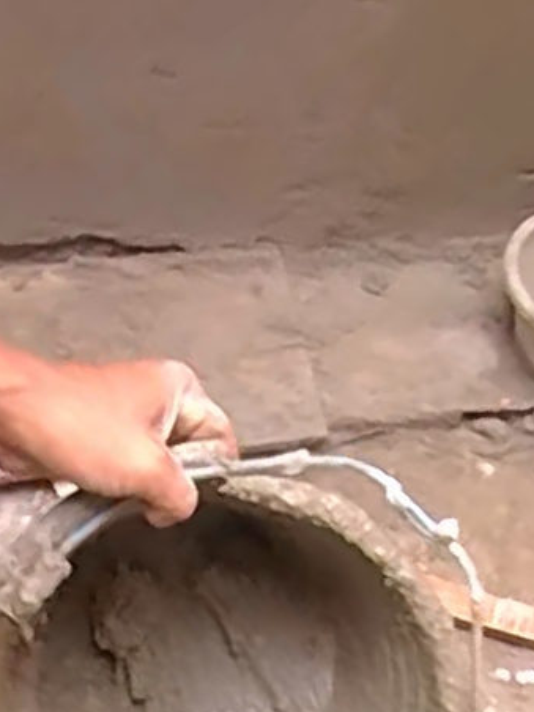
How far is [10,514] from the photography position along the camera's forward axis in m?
1.415

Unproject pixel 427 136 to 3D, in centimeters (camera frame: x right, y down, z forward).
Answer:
(21.5, -29.3, 150.9)

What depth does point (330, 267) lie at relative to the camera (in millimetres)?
1590

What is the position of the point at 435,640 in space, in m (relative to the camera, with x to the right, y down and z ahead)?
(0.089, 0.150, 0.567)

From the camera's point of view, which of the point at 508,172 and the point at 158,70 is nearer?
the point at 158,70

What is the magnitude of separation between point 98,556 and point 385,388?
82.4 centimetres

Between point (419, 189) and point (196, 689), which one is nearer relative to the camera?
point (196, 689)

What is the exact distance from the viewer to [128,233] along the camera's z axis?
5.026ft

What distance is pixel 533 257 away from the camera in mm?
1466

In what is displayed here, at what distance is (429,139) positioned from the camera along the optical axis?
1.513 meters

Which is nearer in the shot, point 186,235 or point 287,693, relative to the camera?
point 287,693

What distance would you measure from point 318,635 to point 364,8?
2.811ft

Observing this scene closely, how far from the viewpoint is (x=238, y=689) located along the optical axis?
71.9 centimetres

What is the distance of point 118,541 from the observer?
2.354 feet

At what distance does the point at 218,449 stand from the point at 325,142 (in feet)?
3.254

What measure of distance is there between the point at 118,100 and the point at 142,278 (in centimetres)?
25.6

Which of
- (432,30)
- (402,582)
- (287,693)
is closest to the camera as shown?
(402,582)

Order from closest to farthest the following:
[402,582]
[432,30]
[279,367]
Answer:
[402,582] < [432,30] < [279,367]

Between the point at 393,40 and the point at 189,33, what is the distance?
0.249 metres

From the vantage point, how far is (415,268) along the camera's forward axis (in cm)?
159.0

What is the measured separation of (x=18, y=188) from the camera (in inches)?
58.03

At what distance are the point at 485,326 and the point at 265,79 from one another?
0.459 metres

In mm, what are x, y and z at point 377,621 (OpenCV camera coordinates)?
(68, 164, 666)
